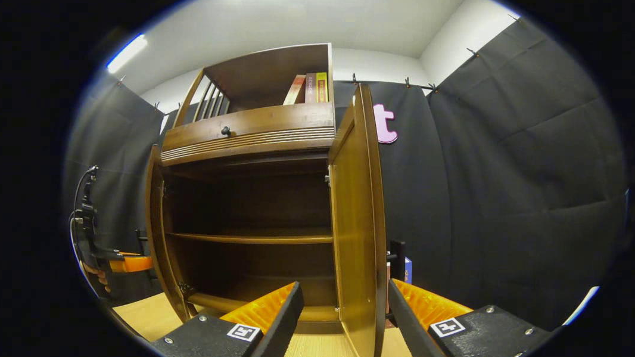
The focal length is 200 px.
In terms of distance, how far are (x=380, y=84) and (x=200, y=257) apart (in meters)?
1.506

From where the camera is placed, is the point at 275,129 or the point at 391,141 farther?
the point at 391,141

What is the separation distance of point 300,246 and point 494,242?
2.877ft

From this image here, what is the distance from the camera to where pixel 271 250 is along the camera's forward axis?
0.813 metres

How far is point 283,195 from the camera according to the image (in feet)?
2.705

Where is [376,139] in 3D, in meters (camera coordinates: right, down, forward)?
(0.051, -0.040, 0.159)

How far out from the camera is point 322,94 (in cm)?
66.2

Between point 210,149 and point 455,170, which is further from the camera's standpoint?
point 455,170

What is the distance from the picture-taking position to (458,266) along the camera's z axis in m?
0.658

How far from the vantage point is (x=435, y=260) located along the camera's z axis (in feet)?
2.436

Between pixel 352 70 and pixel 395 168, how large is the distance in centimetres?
148.6

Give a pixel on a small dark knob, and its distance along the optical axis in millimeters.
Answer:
(226, 131), 452 millimeters

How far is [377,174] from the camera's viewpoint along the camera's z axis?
152 mm

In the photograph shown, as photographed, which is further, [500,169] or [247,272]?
[247,272]

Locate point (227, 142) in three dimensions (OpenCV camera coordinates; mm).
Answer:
(-242, -112, 465)

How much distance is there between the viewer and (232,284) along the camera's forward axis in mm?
641

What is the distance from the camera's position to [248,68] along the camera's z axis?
2.399ft

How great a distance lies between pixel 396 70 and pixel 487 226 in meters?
1.987
